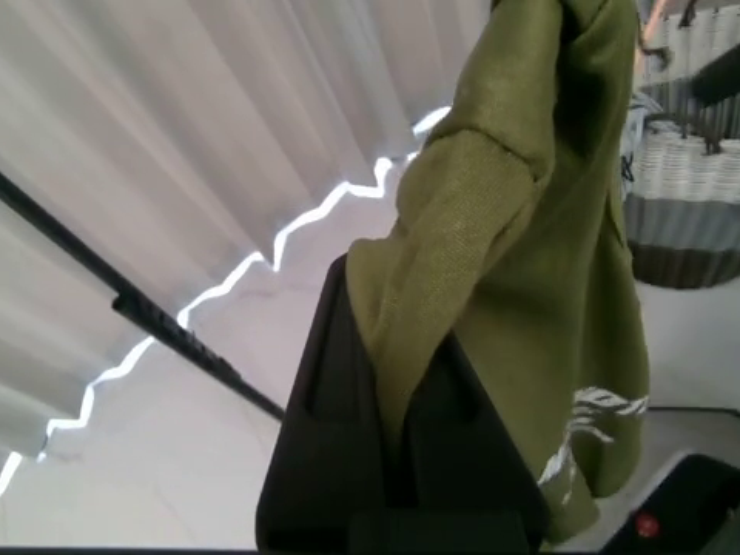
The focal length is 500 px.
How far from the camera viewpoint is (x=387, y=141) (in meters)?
1.612

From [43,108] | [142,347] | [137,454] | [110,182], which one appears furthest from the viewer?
[142,347]

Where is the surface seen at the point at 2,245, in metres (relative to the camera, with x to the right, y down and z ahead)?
(-0.858, -0.074, 1.096)

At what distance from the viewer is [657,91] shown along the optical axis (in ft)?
3.598

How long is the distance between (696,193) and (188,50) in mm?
1066

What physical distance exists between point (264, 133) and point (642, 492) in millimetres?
1158

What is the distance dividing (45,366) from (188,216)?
613 millimetres

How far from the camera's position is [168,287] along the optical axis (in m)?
1.501

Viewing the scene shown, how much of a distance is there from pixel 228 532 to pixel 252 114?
3.435 ft

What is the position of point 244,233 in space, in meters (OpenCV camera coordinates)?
(-0.374, -0.131, 1.472)

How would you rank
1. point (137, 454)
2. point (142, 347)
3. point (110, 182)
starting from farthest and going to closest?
point (142, 347), point (137, 454), point (110, 182)

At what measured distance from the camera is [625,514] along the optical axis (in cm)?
75.5

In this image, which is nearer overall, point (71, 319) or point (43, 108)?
point (43, 108)

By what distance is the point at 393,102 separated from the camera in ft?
4.932

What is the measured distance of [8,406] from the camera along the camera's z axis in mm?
1348

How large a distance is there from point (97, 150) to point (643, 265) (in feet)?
4.116

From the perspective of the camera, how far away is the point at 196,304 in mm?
1586

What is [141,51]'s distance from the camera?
3.494ft

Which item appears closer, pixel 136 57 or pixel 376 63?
pixel 136 57

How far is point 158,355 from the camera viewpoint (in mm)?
1534

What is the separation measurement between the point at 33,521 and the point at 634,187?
1.702 m

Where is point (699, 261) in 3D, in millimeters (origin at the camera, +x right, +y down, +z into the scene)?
(654, -32, 1054)

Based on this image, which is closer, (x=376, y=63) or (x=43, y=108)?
(x=43, y=108)
